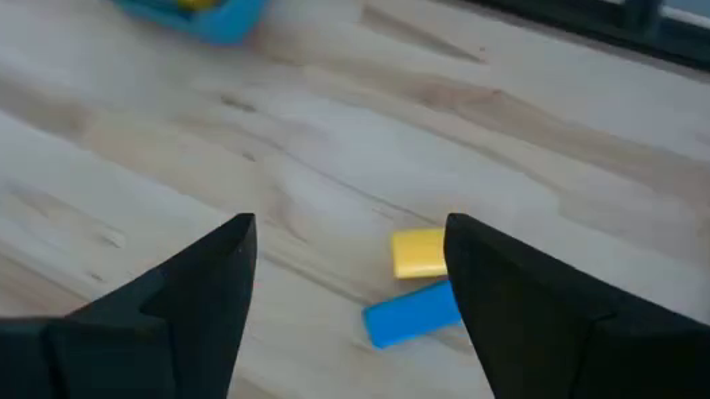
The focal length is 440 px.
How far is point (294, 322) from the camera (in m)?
0.295
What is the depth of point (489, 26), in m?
0.340
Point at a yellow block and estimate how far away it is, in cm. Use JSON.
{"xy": [416, 243], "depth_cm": 27.7}
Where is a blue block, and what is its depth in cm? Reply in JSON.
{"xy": [416, 313], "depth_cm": 27.5}
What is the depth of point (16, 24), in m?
0.397
